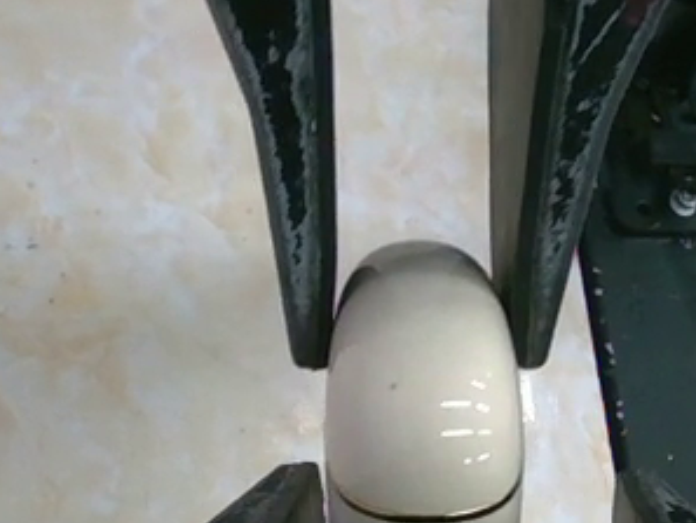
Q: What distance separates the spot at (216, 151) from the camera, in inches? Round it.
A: Somewhere near 16in.
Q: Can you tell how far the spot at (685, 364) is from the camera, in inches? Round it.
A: 17in or so.
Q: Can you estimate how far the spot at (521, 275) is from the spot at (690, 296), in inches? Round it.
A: Around 13in.
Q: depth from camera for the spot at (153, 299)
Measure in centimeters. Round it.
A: 39cm from the camera.
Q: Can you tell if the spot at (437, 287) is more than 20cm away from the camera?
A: no
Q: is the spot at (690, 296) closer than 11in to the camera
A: no
